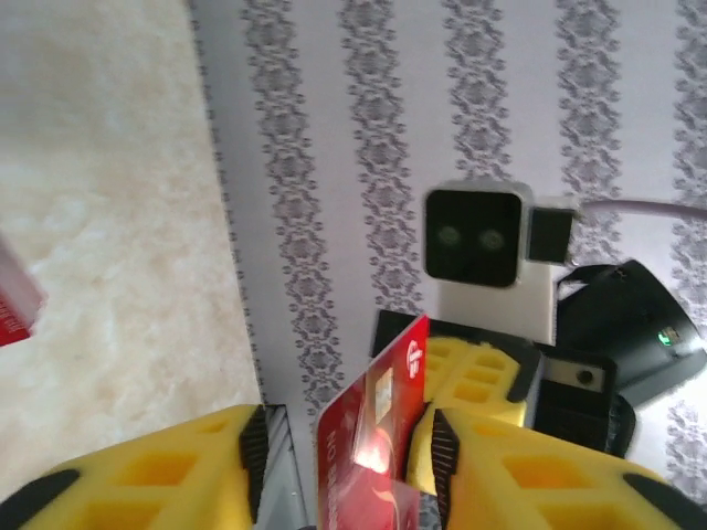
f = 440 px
> Can you measure the red card at <370, 442> to pixel <54, 139>, in centimeters?
Approximately 32.2 cm.
> How far away from the viewer does the red card at <370, 442> sit, in centimeters?
Approximately 9.3 cm.
> From this vantage point, how far off is pixel <127, 309>, in centimeters?
Approximately 36.0 cm.
> camera to pixel <54, 139> distance pls
(in centimeters)
Approximately 30.1 cm.
